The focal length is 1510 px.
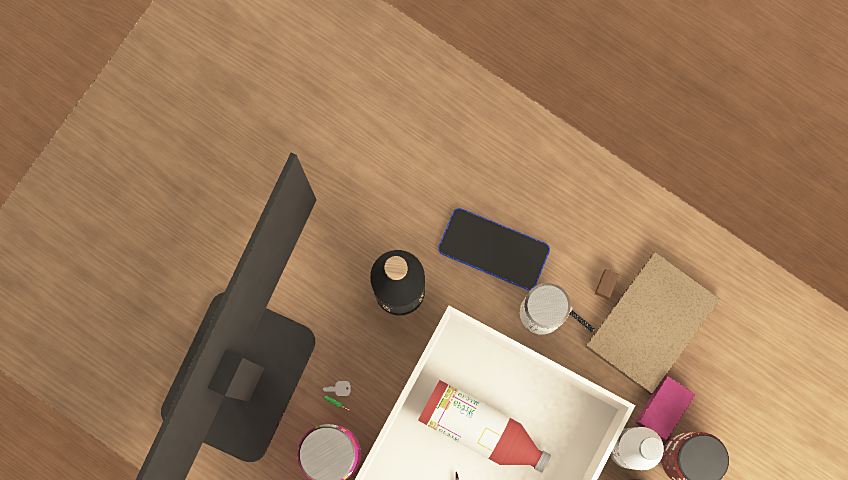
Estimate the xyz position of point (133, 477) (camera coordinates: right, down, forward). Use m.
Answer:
(-0.548, 0.448, 2.841)

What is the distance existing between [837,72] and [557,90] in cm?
54.9

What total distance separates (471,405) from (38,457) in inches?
41.14

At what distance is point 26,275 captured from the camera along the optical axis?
2281 millimetres

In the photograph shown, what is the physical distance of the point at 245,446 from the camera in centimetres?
223.7

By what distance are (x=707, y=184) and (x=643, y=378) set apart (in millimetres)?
783

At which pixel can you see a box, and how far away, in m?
[652, 323], 2.244 m

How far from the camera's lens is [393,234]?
228.9 centimetres

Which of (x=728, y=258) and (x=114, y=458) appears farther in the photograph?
(x=114, y=458)

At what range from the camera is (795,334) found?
2.27m

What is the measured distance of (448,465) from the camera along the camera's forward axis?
2240 millimetres

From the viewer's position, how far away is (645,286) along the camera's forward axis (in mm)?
2251

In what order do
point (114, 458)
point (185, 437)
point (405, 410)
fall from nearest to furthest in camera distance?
point (185, 437), point (405, 410), point (114, 458)

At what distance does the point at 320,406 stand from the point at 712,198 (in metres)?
1.02

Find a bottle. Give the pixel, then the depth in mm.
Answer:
(638,449), 2042 mm

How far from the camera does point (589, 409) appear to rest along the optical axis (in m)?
2.25

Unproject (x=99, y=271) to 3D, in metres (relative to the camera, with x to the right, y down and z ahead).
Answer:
(-0.491, 0.048, 2.282)

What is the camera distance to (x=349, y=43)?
2329mm

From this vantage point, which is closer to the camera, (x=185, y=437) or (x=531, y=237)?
(x=185, y=437)
